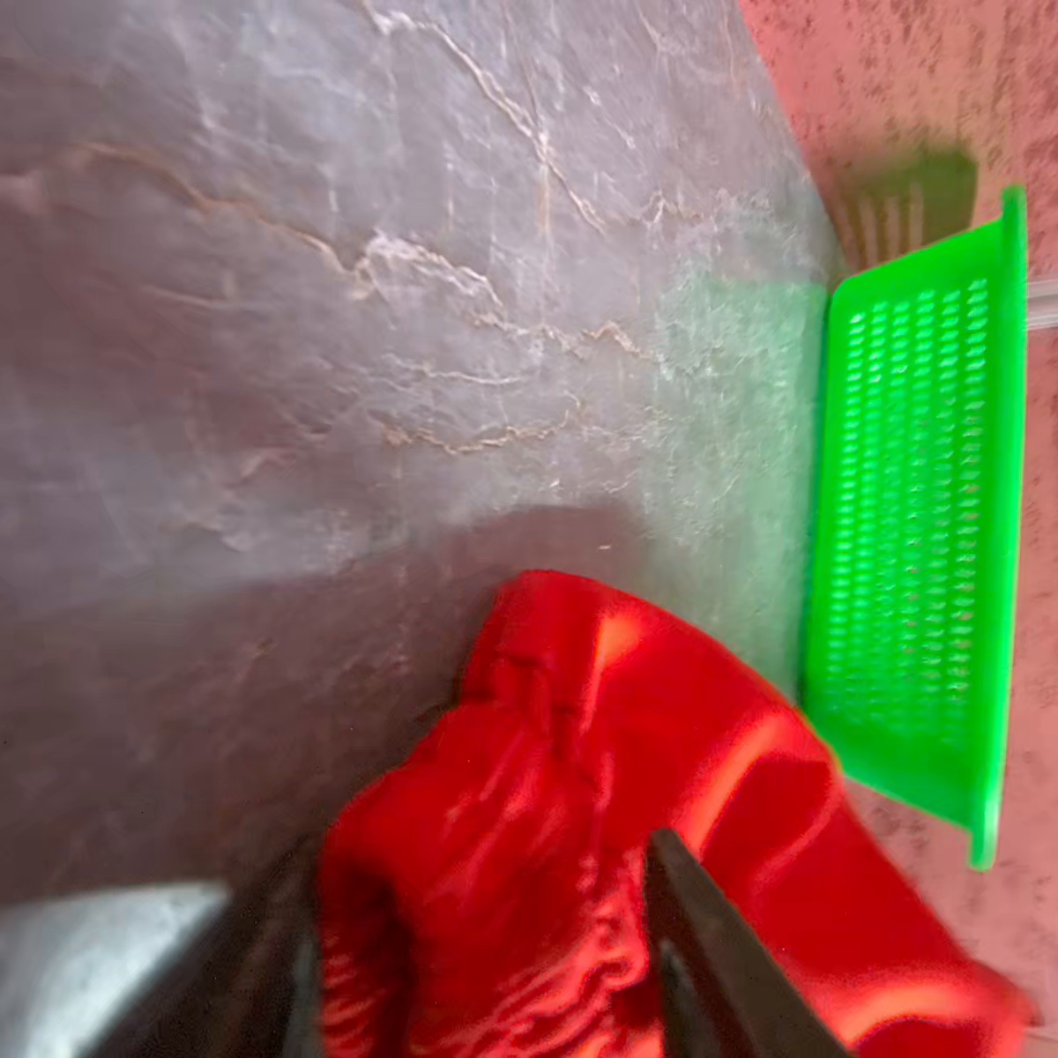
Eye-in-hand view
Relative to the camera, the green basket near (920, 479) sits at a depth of 35 cm.
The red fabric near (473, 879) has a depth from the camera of 8 cm.
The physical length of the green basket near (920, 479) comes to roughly 31 cm.
